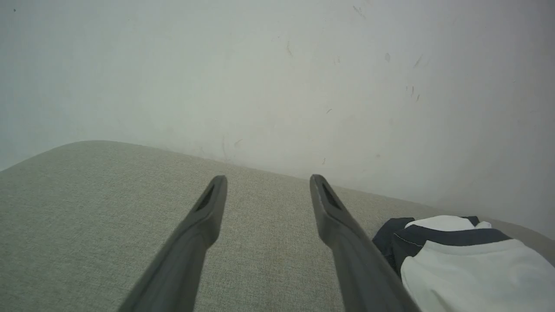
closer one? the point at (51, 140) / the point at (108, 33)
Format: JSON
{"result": "point at (108, 33)"}

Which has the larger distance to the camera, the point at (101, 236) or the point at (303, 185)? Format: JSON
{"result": "point at (303, 185)"}

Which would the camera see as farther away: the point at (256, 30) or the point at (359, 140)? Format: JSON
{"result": "point at (359, 140)"}

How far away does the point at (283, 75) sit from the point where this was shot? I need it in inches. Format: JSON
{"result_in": 18.5}

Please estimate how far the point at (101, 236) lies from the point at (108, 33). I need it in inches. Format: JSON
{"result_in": 18.5}

